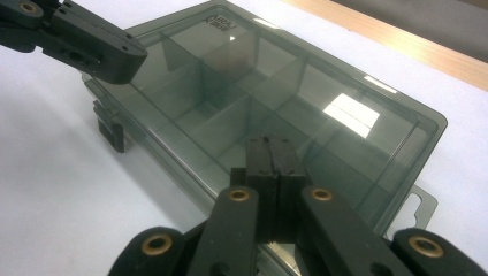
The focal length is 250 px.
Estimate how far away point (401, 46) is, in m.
0.32
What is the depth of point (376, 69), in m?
0.25
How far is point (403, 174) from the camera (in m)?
0.13
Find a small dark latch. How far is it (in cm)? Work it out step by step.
Location: (111, 135)
Opposite edges: (93, 108), (124, 143)
Apparent size = √((124 - 93)² + (143 - 108)²) = 47 px
Real size ≈ 3.0 cm
Distance = focal length · real size / apparent size = 250 · 3.0 / 47 = 16.0 cm
